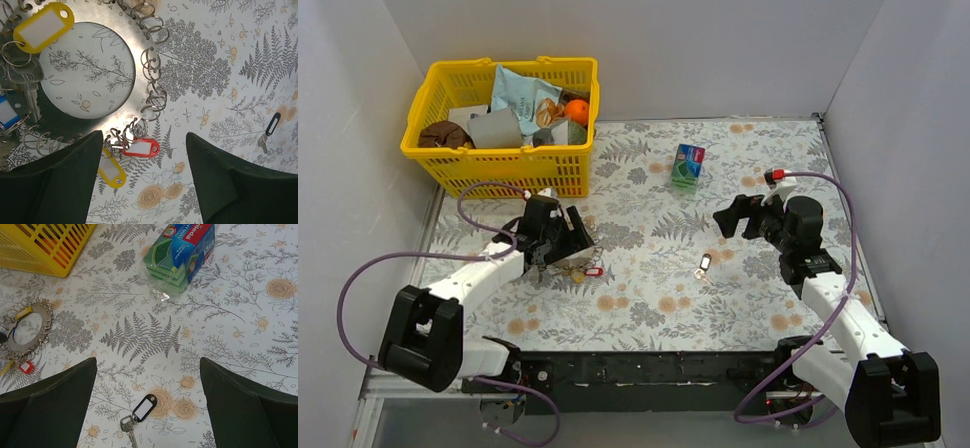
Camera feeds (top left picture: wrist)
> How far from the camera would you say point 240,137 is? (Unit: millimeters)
Approx. 308 millimeters
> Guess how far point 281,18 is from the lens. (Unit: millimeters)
Approx. 267 millimeters
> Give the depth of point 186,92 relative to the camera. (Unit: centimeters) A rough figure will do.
Approx. 23 centimeters
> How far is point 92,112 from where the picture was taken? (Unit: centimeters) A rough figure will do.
Approx. 18 centimeters
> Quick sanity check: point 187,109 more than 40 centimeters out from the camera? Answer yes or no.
No
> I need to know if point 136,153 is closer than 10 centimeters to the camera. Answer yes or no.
No
